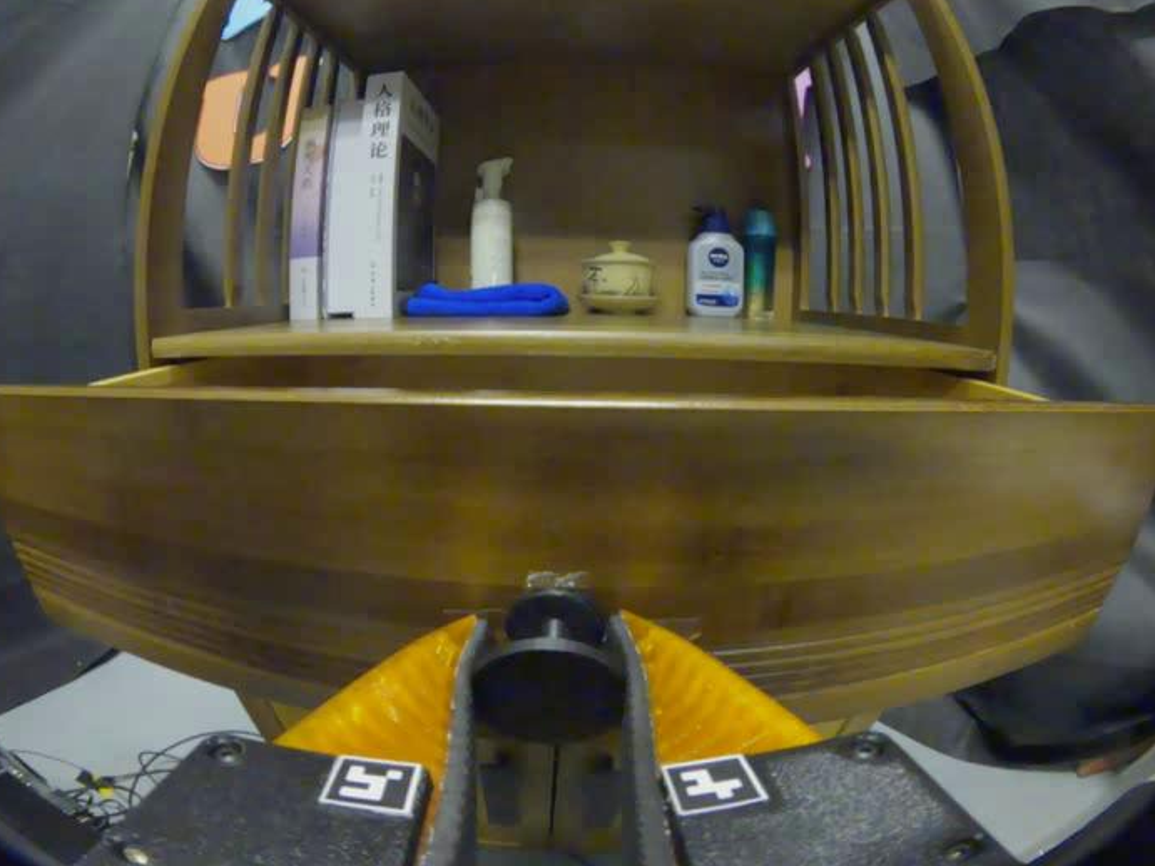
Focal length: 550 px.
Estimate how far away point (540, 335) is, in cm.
26.6
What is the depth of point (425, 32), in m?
0.42
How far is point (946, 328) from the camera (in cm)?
29.8
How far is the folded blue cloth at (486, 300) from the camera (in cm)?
48.8
